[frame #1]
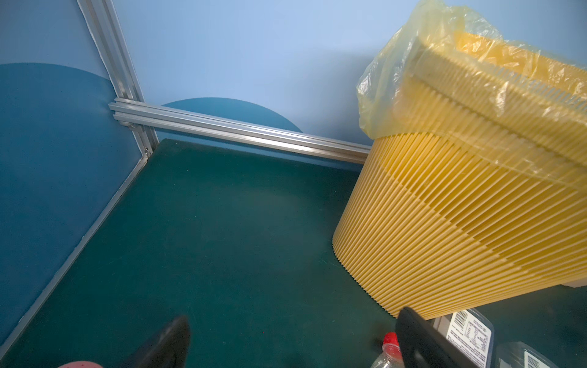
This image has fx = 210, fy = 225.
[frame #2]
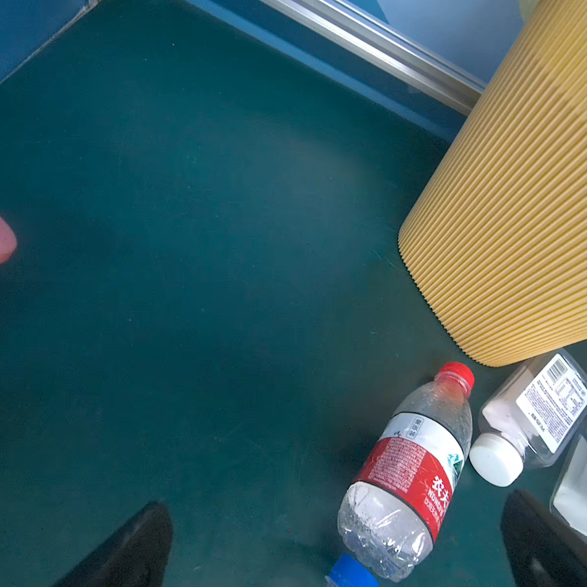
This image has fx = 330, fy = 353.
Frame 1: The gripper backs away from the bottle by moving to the left.
